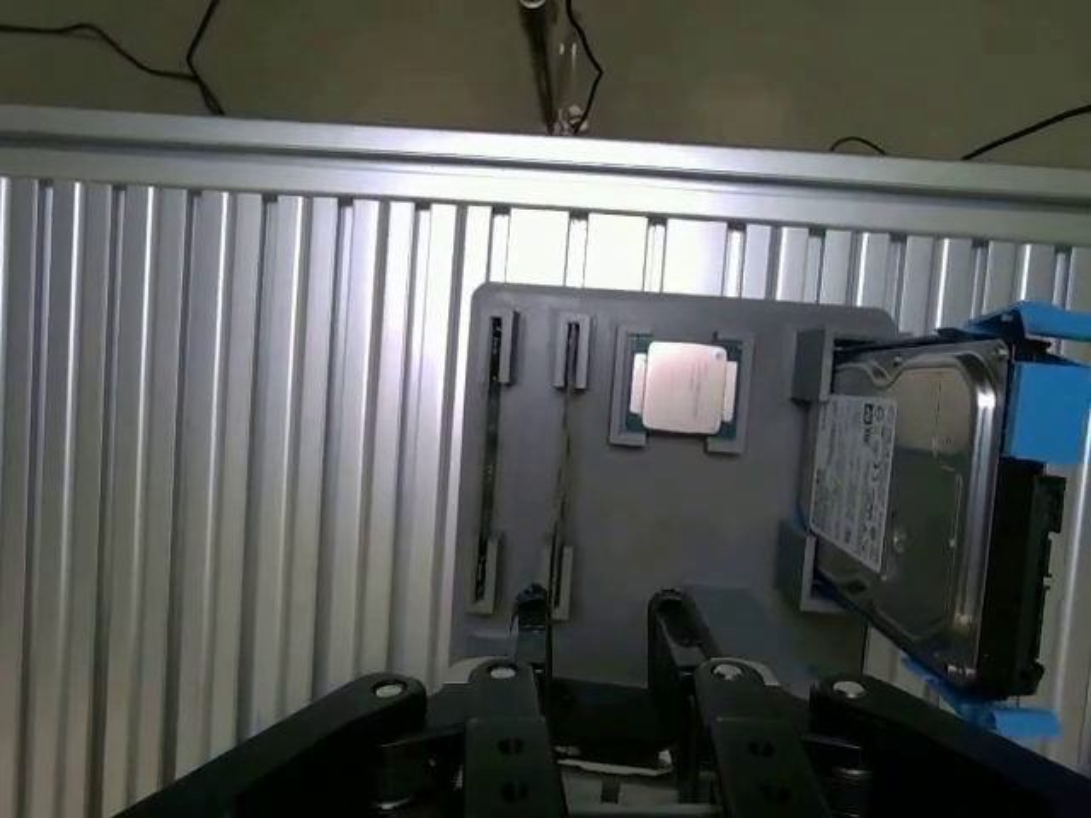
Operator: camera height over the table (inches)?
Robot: about 13.4 in
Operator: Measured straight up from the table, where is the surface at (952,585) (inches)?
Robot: about 5.9 in
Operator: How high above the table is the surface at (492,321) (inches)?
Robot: about 1.2 in
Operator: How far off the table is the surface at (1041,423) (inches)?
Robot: about 6.4 in
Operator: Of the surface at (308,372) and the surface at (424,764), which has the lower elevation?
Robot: the surface at (308,372)
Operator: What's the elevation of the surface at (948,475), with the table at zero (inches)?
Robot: about 5.6 in
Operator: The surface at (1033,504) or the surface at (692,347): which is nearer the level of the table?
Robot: the surface at (692,347)
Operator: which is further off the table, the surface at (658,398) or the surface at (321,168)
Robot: the surface at (658,398)
